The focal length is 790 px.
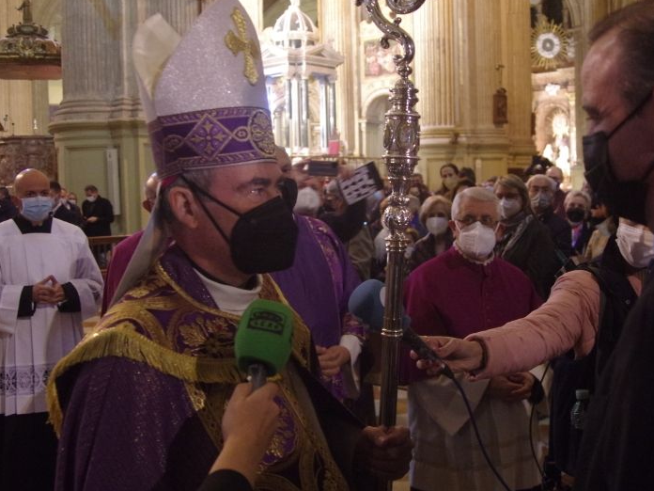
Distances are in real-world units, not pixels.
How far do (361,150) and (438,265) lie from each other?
77.1ft

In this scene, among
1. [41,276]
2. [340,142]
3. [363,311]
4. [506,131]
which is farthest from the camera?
[340,142]

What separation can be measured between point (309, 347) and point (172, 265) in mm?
452

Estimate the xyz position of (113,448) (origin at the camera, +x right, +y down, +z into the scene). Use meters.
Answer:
(-0.45, 0.43, 1.69)

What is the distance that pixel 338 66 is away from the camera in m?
24.2

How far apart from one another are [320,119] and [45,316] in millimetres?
18068

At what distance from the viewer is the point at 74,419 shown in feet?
5.76

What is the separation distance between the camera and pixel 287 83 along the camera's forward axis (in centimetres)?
2159

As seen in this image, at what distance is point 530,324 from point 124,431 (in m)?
1.41

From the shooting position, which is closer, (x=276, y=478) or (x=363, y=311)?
(x=276, y=478)

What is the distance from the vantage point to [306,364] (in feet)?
6.99

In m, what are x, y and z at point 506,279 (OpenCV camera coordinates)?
(0.84, 0.16, 3.67)

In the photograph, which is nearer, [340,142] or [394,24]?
[394,24]

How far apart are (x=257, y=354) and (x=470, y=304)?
2250mm

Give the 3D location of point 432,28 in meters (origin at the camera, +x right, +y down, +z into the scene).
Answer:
(2.11, -4.32, 15.64)

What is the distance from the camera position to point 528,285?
12.3 ft

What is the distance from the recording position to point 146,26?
87.4 inches

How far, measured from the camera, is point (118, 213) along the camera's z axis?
32.7 ft

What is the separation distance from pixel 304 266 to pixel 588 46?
1.74m

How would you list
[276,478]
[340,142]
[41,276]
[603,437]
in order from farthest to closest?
[340,142] → [41,276] → [276,478] → [603,437]

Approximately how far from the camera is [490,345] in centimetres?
241

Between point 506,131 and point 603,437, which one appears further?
point 506,131

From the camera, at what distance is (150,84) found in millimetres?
2178
